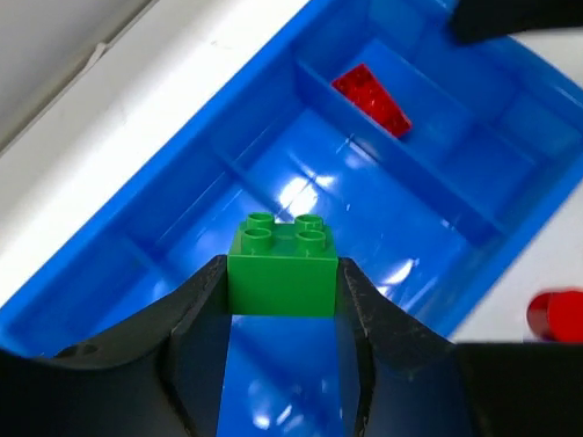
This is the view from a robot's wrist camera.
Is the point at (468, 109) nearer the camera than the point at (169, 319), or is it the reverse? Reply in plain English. The point at (169, 319) is closer.
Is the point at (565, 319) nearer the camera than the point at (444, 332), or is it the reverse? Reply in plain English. The point at (444, 332) is closer.
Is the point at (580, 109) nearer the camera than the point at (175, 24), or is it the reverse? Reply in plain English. The point at (580, 109) is closer.
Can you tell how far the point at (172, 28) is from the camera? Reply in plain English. Close to 39.1 cm.
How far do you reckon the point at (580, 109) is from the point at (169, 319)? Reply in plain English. approx 28.1 cm
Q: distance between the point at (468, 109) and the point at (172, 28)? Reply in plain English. About 25.7 cm apart.
